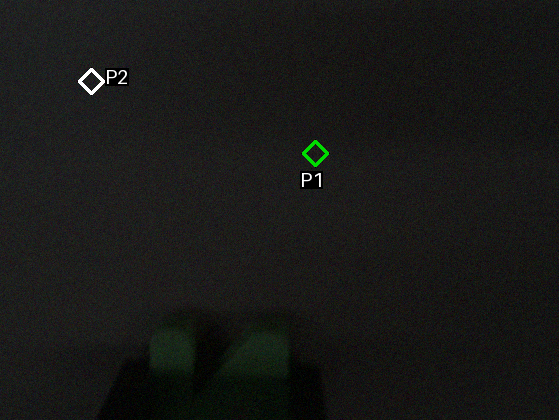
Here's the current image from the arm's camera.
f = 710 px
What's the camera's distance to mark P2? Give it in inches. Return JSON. {"answer_in": 5.9}
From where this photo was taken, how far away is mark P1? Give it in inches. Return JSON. {"answer_in": 6.0}
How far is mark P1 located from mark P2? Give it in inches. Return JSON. {"answer_in": 2.0}
